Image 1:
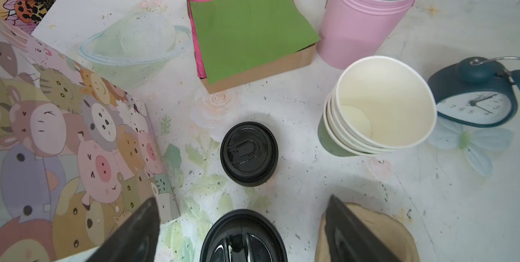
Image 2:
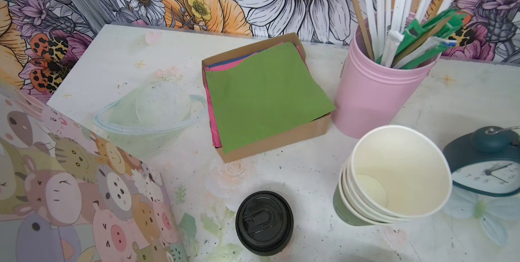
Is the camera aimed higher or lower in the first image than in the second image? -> Lower
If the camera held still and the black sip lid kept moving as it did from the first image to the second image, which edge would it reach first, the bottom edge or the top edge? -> The bottom edge
